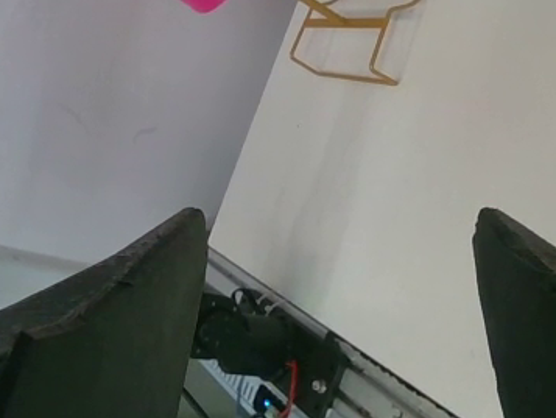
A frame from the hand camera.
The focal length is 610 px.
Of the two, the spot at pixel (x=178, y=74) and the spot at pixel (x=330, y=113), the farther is the spot at pixel (x=178, y=74).
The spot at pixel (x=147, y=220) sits 36.0 in from the camera.
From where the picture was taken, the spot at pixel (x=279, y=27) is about 36.3 in away.
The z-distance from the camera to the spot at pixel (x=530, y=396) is 4.1 in.
